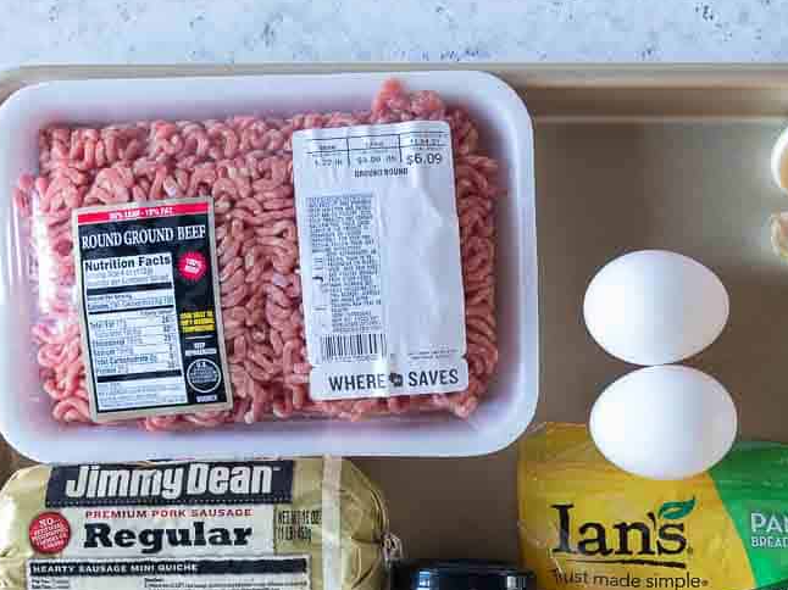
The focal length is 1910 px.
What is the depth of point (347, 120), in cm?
70.8
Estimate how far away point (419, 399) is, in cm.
71.4
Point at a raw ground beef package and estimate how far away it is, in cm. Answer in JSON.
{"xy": [243, 248], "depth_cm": 70.6}
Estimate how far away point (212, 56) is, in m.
0.755
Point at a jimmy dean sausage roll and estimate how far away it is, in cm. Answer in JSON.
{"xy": [184, 549], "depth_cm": 69.7}
